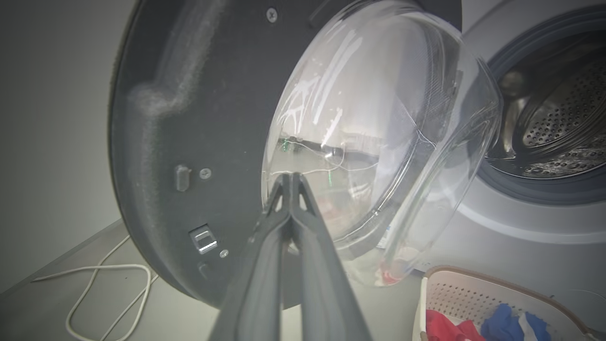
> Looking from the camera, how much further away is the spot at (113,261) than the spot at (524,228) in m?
Roughly 0.240 metres.
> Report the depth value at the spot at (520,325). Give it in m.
Roughly 0.426 metres.
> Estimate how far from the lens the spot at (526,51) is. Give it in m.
Roughly 0.355 metres.
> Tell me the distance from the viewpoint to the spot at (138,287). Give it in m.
Roughly 0.632 metres.
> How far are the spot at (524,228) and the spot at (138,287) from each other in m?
Roughly 0.966 metres.
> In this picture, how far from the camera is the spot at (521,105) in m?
Roughly 0.676 metres.
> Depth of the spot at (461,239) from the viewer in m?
Roughly 0.533 metres.
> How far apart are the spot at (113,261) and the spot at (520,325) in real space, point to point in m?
Roughly 1.059 metres.
